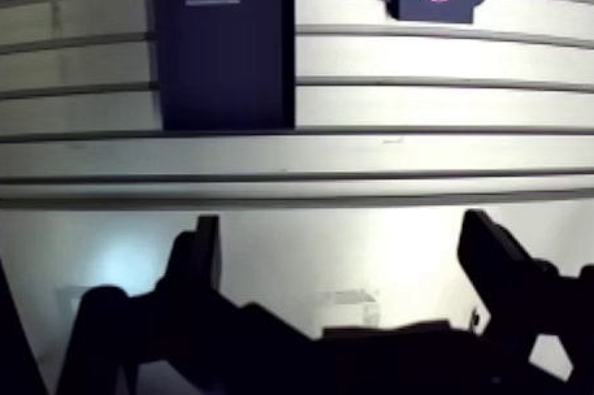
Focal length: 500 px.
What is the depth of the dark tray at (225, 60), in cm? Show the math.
Physical size ≈ 12.7 cm
Edges: (154, 24), (294, 24)
Apparent size = 294 − 154 = 140 px
Distance from the camera = focal length × physical size ÷ apparent size = 500 × 12.7 ÷ 140 = 45.4 cm
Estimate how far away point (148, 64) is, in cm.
47.4
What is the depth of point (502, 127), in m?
0.49
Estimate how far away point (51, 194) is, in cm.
53.1
